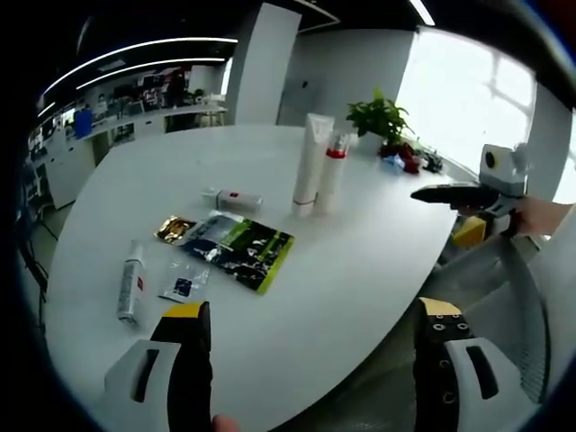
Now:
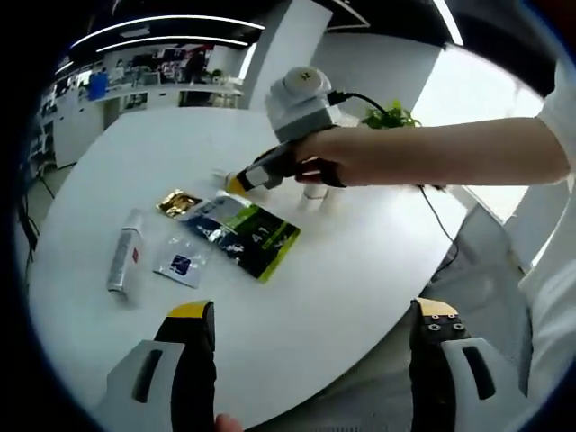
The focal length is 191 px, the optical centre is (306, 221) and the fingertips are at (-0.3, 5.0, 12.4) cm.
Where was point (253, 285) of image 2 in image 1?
[252, 298]
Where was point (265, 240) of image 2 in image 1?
[261, 252]
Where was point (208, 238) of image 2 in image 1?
[206, 259]
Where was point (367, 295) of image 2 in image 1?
[368, 293]
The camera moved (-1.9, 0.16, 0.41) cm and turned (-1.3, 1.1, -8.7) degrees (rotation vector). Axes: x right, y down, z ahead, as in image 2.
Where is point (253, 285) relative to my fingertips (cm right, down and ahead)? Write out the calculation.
Match in image 1: (252, 298)
Lens distortion: too large to triangulate
Depth by eye ≈ 20.3 cm
Right of the camera ≈ -6.1 cm
Down from the camera ≈ 7.3 cm
Offset = (right, down, depth) - fingertips = (-6.1, 7.3, 20.3) - (-0.3, 5.0, 12.4) = (-5.8, 2.3, 7.9) cm
Between the fingers? no
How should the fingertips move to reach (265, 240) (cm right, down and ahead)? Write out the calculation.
Match in image 1: (261, 252)
Lens distortion: too large to triangulate
Depth by eye ≈ 25.9 cm
Right of the camera = (x - centre x) × depth / focal length = (265 - 306) × 25.9 / 191 = -5.6 cm
Down from the camera = (y - centre y) × depth / focal length = (240 - 221) × 25.9 / 191 = 2.6 cm
Offset = (right, down, depth) - fingertips = (-5.6, 2.6, 25.9) - (-0.3, 5.0, 12.4) = (-5.3, -2.4, 13.5) cm
Between the fingers? no
